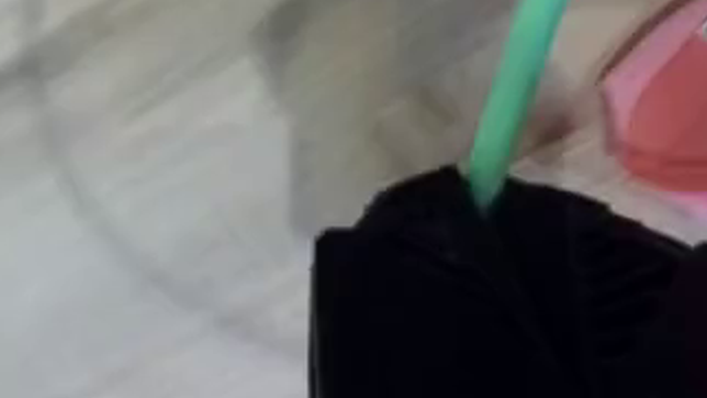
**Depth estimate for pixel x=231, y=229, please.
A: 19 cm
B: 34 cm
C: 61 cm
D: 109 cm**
B

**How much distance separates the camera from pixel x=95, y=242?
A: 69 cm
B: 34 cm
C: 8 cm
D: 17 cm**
B

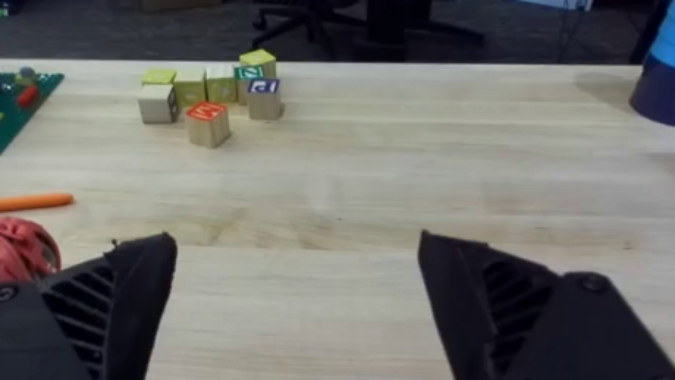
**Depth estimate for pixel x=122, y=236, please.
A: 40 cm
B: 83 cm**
A

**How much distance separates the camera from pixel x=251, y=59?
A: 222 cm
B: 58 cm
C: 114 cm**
B

